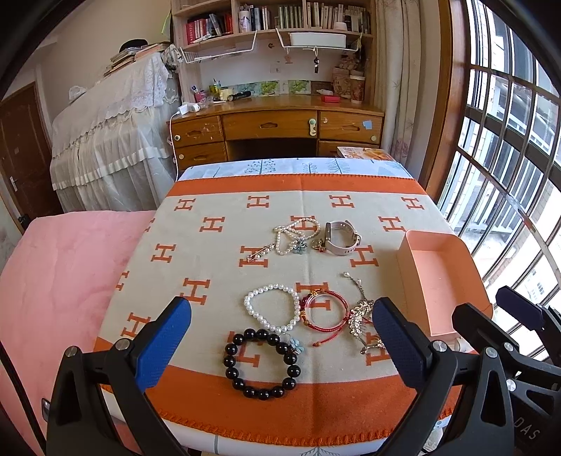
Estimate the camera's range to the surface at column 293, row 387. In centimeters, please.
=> 19.3 cm
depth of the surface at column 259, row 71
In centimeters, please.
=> 117.7 cm
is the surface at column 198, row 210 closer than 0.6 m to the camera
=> yes
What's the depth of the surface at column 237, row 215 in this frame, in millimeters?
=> 420 mm
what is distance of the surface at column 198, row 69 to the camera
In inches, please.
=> 44.6 in
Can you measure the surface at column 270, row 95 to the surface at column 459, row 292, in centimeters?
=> 154.1 cm
